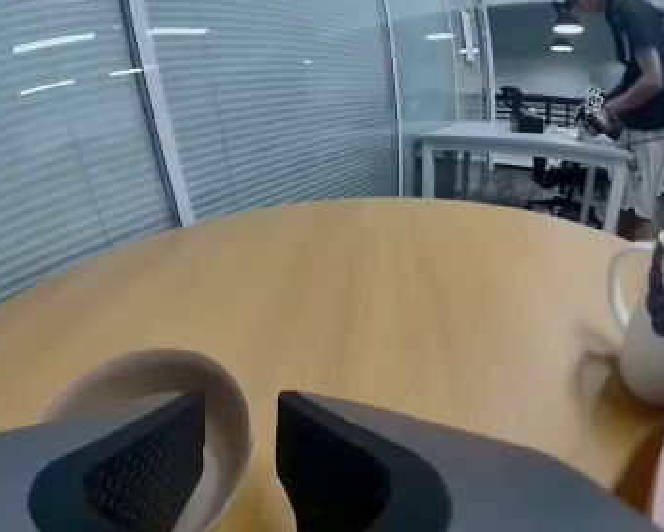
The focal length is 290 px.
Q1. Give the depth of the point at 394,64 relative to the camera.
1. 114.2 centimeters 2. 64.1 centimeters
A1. 1. 114.2 centimeters

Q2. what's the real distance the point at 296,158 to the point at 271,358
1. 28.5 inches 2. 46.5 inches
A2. 1. 28.5 inches

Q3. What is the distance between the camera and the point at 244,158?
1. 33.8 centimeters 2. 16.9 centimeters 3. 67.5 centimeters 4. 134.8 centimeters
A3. 3. 67.5 centimeters

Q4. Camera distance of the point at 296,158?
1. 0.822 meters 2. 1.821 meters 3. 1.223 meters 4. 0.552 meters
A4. 1. 0.822 meters

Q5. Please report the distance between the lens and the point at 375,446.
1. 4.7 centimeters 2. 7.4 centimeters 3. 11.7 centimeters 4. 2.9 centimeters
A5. 2. 7.4 centimeters

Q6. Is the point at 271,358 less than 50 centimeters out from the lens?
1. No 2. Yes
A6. 2. Yes

